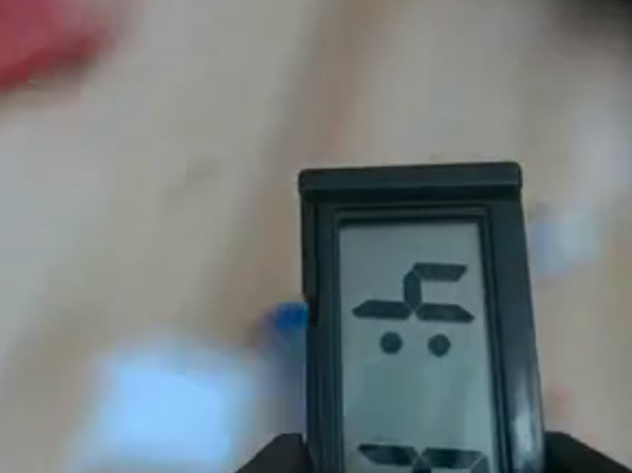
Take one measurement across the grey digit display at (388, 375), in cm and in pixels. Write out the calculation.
Real size ~ 3.3 cm
Opposite edges: (307, 379), (536, 370)
Size in pixels = sqrt((536 - 307)**2 + (379 - 370)**2) = 229 px
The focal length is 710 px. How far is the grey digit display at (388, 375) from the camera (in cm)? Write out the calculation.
Distance = focal length * real size / size in pixels = 710 * 3.3 / 229 = 10.2 cm
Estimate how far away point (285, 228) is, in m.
0.310
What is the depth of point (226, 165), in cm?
30.6
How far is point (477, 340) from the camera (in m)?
0.102
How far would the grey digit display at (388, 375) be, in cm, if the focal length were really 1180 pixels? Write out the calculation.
Distance = focal length * real size / size in pixels = 1180 * 3.3 / 229 = 17.0 cm
